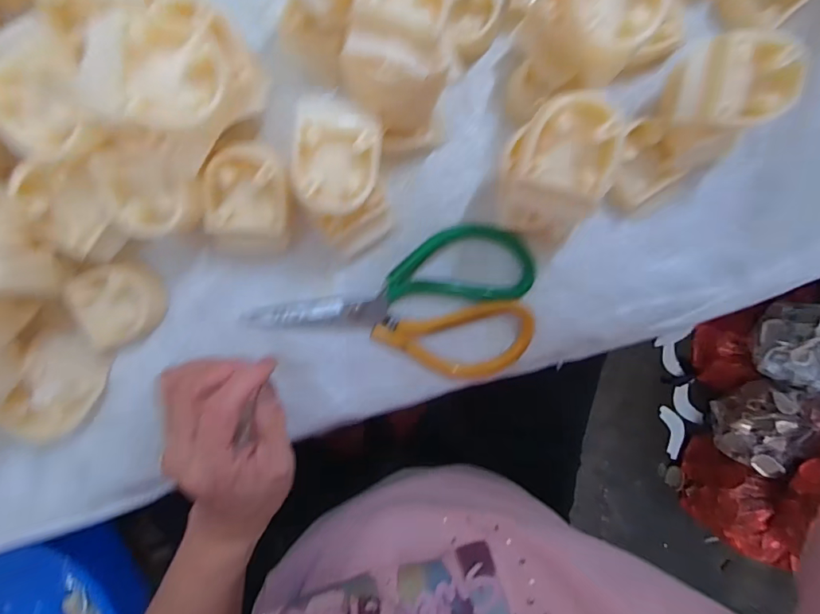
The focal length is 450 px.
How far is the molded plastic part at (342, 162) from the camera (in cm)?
25.2
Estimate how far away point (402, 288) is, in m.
0.302
